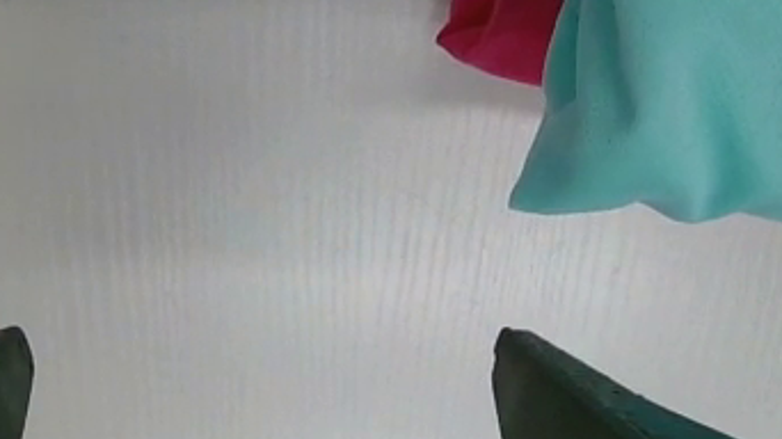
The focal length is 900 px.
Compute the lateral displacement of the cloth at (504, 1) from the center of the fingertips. I'd say 0.058 meters to the right.
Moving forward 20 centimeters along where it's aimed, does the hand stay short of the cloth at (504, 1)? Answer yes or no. no
